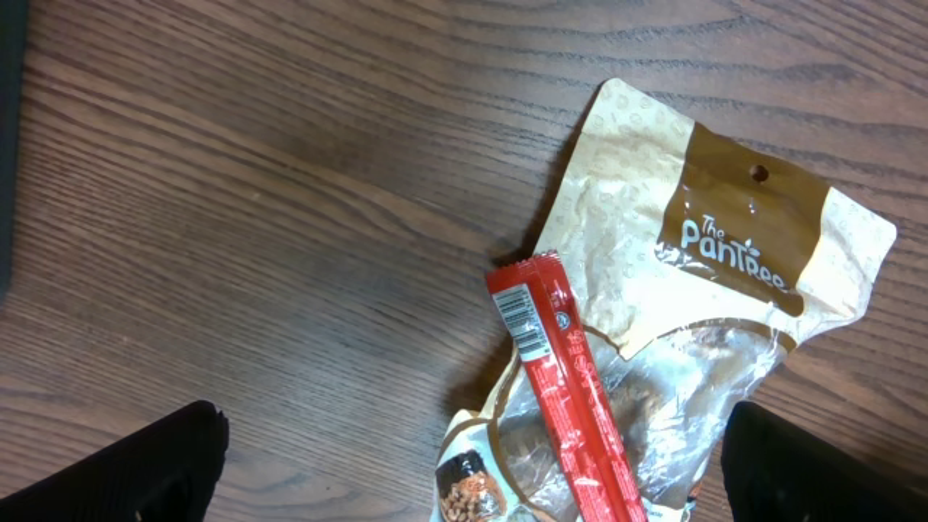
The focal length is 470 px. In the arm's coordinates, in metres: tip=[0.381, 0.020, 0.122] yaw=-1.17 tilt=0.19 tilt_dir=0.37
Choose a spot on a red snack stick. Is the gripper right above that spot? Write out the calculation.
Red snack stick: at (529, 287)
Where the gripper would land: (462, 262)
Error right in the image ≈ 0.029 m
Error up in the image ≈ -0.004 m
Image right, in the arm's axes = (cos(yaw), sin(yaw)) = (cos(-1.17), sin(-1.17)) = (0.390, -0.921)
Image up, in the arm's axes = (-sin(yaw), cos(yaw)) = (0.921, 0.390)
Move = error right × image right + error up × image up = 0.029 × (0.390, -0.921) + (-0.004) × (0.921, 0.390) = (0.008, -0.028) m
Goal = tip + move = (0.381, 0.020) + (0.008, -0.028) = (0.389, -0.008) m
Distance to move = √(0.008² + (-0.028)²) = 0.029 m
Lined up (within 0.02 m)? 0.029 ≥ 0.02, so no
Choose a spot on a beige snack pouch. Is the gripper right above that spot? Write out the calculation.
Beige snack pouch: at (722, 254)
Where the gripper would land: (462, 262)
Error right in the image ≈ 0.107 m
Error up in the image ≈ 0.011 m
Image right, in the arm's axes = (cos(yaw), sin(yaw)) = (cos(-1.17), sin(-1.17)) = (0.390, -0.921)
Image up, in the arm's axes = (-sin(yaw), cos(yaw)) = (0.921, 0.390)
Move = error right × image right + error up × image up = 0.107 × (0.390, -0.921) + 0.011 × (0.921, 0.390) = (0.052, -0.094) m
Goal = tip + move = (0.381, 0.020) + (0.052, -0.094) = (0.433, -0.074) m
Distance to move = √(0.052² + (-0.094)²) = 0.107 m
Lined up (within 0.02 m)? 0.107 ≥ 0.02, so no
